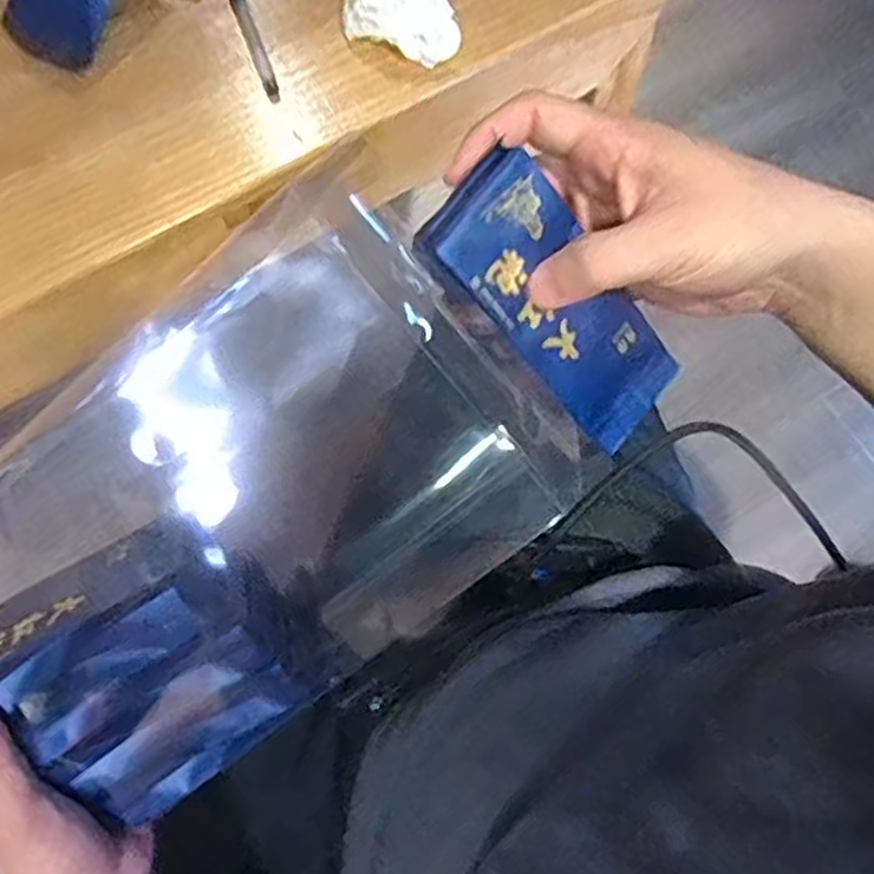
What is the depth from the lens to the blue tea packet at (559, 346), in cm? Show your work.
Edges: (456, 187), (658, 400)
Physical size across the view ≈ 12.6 cm
Size in pixels = √((658 - 456)² + (400 - 187)²) = 294 px
Focal length ≈ 840 px
Depth = focal length × physical size / size in pixels = 840 × 12.6 / 294 = 36.0 cm
